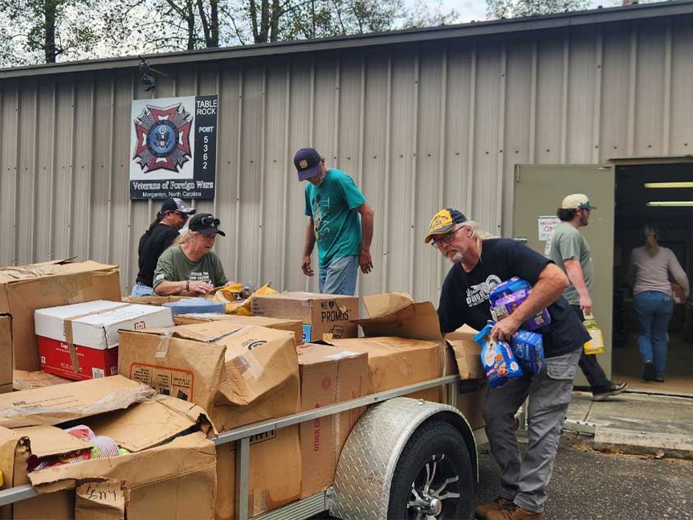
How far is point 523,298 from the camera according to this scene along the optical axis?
10.4 ft

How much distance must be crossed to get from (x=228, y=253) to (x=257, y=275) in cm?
48

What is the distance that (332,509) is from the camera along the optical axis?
8.40 feet

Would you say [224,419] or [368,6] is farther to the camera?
[368,6]

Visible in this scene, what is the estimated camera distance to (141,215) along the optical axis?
26.4ft

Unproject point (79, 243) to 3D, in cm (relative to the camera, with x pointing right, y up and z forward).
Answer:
(-361, 22, 837)

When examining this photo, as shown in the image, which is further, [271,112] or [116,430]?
[271,112]

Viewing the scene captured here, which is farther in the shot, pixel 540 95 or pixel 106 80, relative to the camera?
pixel 106 80

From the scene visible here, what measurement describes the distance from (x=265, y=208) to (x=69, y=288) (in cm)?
474

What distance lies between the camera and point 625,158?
6.16m

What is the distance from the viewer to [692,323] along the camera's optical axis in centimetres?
1260

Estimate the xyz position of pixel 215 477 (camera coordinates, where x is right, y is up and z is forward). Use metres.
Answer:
(-0.42, -0.70, 1.99)

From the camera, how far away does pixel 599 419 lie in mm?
5290

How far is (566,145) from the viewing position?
6.36m

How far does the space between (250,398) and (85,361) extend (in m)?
0.82

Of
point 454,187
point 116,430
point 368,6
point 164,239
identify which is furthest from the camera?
point 368,6

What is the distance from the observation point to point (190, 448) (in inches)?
74.0

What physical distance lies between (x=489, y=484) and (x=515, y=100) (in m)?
4.14

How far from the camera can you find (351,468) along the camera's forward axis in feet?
8.43

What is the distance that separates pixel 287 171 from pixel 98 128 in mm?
2814

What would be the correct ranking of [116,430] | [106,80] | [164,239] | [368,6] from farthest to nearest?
[368,6], [106,80], [164,239], [116,430]

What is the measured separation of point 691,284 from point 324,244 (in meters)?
12.1

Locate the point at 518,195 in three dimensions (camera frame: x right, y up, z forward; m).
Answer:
(1.78, 0.66, 6.37)
